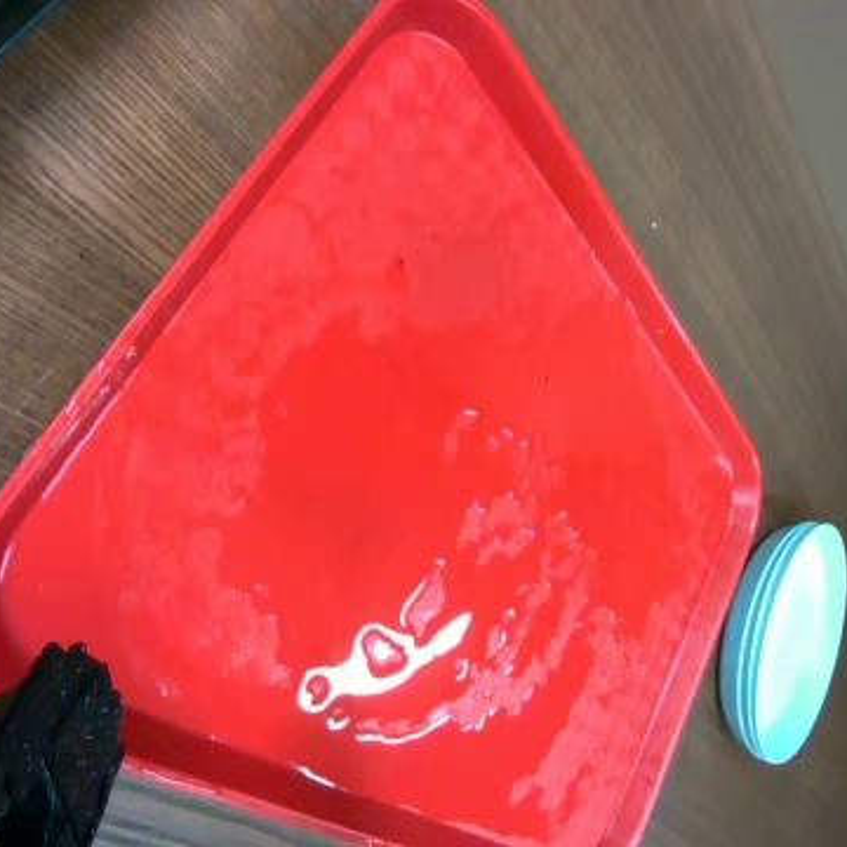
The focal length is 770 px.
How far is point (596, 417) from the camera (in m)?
0.402
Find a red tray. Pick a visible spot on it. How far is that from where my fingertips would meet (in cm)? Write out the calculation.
Where the fingertips would meet: pixel (487, 696), depth ≈ 9.5 cm
Red tray: pixel (377, 507), depth ≈ 30.4 cm
Ahead = object depth - fingertip depth = 30.4 - 9.5 = 20.9 cm
Right of the fingertips ≈ -4.6 cm
Down from the fingertips ≈ -0.2 cm
Distance = √(ahead² + right² + down²) = √(20.9² + (-4.6)² + (-0.2)²) = 21.4 cm
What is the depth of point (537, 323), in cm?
36.2
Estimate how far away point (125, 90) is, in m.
0.224
